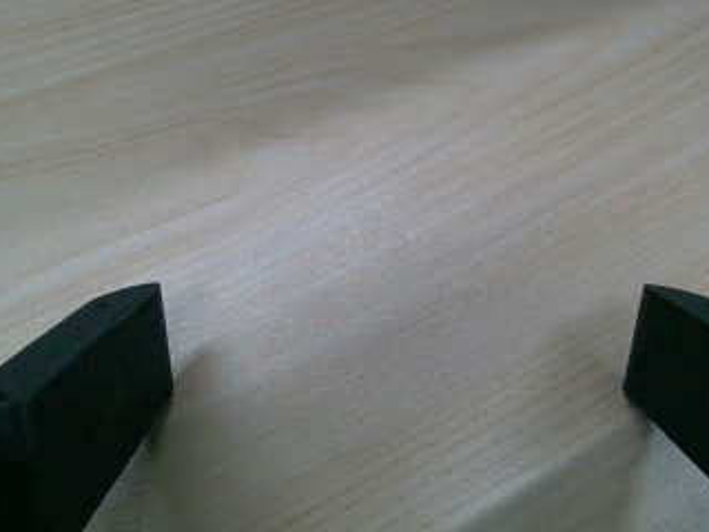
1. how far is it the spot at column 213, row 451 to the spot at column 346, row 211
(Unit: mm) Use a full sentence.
Between the spot at column 213, row 451 and the spot at column 346, row 211, the distance is 71 mm.
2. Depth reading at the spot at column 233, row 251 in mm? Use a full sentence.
The z-distance from the camera to the spot at column 233, row 251 is 131 mm.
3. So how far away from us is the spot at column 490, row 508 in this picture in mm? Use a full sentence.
The spot at column 490, row 508 appears at a camera distance of 104 mm.
